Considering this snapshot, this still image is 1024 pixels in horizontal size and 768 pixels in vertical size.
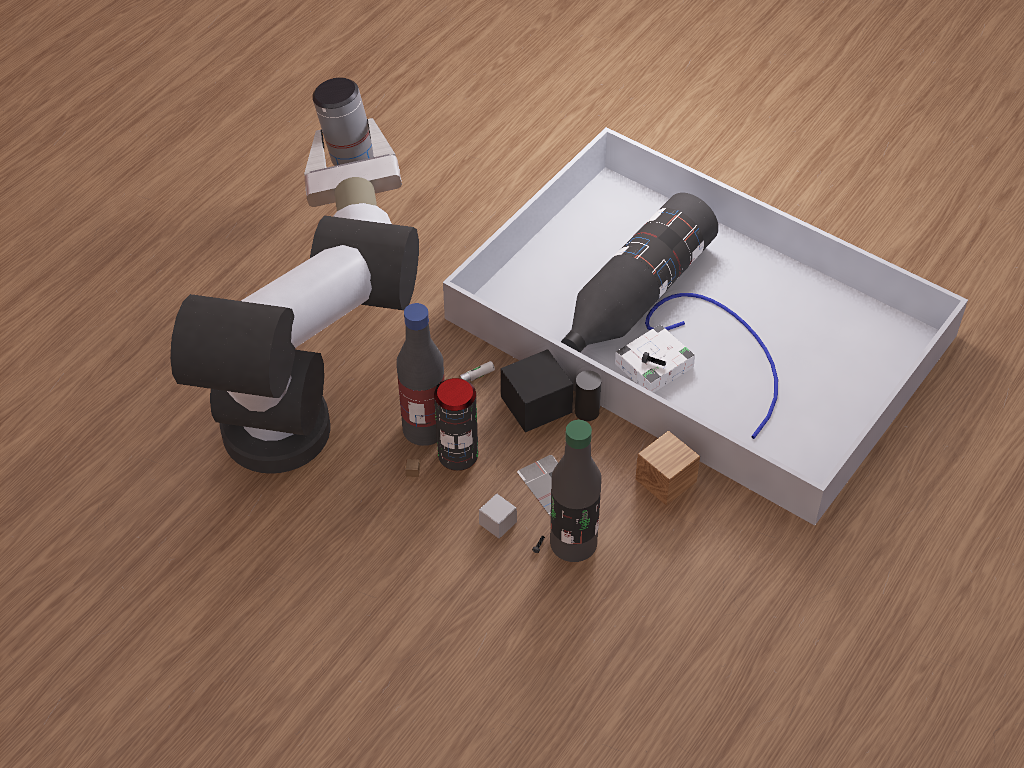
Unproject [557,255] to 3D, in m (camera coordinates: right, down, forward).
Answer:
(0.067, -0.189, 2.323)

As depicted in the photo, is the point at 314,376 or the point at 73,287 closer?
the point at 314,376

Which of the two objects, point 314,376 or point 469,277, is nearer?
point 314,376

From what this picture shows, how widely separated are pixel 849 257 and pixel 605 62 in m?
0.60

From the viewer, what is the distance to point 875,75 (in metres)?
2.58

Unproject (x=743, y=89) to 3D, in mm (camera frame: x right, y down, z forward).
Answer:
(375, -478, 2564)

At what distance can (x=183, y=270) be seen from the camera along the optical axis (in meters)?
2.31

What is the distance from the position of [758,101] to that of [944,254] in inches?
16.50

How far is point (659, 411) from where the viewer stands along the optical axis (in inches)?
81.42

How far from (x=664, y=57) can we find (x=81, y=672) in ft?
4.53

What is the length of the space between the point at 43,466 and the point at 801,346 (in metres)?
1.04

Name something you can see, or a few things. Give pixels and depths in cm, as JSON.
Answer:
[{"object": "bottle", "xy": [575, 497], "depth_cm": 187.8}, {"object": "can", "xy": [343, 120], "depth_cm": 220.5}]

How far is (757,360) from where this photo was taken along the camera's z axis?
2.19m

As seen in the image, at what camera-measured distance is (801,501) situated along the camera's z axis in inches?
78.84

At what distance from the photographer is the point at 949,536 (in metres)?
2.01

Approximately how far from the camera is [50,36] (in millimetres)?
2660

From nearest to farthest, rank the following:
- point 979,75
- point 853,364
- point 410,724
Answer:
point 410,724
point 853,364
point 979,75

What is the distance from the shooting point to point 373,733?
1.83 meters
